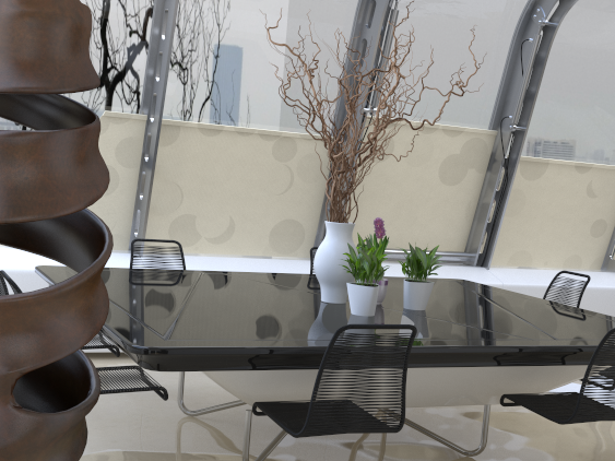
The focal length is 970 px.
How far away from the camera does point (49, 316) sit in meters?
2.36

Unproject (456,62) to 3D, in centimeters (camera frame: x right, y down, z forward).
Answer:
(121, -137, 792)

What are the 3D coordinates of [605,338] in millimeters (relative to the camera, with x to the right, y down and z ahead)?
(1263, 455, 4037)

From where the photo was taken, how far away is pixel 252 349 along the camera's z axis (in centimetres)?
374

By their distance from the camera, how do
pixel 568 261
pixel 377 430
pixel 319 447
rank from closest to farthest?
pixel 377 430 → pixel 319 447 → pixel 568 261

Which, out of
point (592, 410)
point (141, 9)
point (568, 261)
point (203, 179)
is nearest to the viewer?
point (592, 410)

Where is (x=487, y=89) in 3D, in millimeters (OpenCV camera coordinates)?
(1513, -1186, 8119)

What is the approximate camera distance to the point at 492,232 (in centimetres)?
837

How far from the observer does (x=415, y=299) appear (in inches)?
203

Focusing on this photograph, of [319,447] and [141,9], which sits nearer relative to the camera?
[319,447]

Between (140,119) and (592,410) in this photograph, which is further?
(140,119)

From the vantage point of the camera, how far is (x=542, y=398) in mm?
4603

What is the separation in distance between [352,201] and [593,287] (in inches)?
95.4

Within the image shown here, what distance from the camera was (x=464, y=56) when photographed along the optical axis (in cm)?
793

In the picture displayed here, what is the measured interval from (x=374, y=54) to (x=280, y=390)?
366cm

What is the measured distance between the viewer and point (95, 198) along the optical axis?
2420 mm

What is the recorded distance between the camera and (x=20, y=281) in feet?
21.7

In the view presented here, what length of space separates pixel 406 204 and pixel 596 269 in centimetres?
232

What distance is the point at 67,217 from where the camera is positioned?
270cm

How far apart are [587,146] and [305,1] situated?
3.09 metres

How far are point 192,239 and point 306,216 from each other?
947 mm

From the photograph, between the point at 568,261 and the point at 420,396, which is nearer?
the point at 420,396

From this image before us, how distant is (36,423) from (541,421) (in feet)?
14.2
